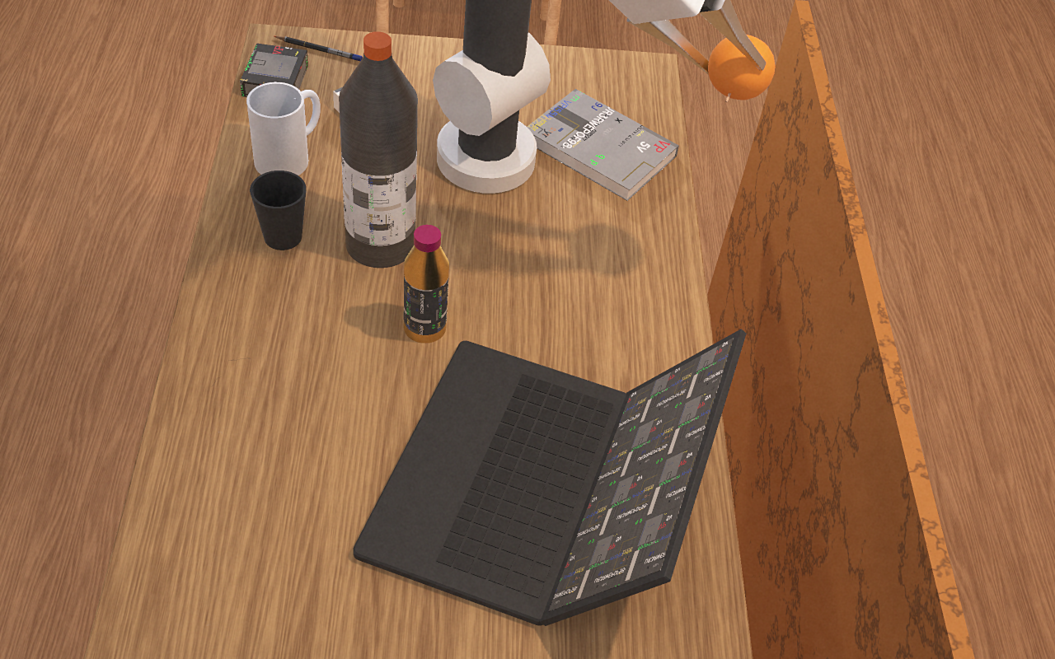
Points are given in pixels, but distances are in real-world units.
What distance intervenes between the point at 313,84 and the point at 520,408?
641mm

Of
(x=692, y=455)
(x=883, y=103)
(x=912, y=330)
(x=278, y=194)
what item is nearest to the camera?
(x=692, y=455)

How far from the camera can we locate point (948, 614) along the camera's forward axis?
44.19 inches

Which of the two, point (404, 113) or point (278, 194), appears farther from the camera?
point (278, 194)

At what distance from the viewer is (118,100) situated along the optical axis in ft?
9.03

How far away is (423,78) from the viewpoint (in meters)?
1.73

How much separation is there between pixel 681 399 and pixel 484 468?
22.6 cm

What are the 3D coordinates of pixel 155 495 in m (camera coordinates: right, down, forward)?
(-0.391, 0.174, 1.251)

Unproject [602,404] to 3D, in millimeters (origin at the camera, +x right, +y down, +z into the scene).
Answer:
(86, 86, 1361)

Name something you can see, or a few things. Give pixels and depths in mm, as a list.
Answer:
- bottle [425,287]: 1338 mm
- cup [283,219]: 1442 mm

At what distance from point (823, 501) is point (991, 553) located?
0.83 meters

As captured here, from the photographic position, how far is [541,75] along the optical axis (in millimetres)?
1515

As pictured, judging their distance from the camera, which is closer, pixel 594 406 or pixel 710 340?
pixel 594 406

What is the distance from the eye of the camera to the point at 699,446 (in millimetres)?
1146

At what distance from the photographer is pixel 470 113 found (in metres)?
1.50

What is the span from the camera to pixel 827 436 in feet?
4.91

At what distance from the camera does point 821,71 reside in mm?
1655

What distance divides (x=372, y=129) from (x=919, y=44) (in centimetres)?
227.4
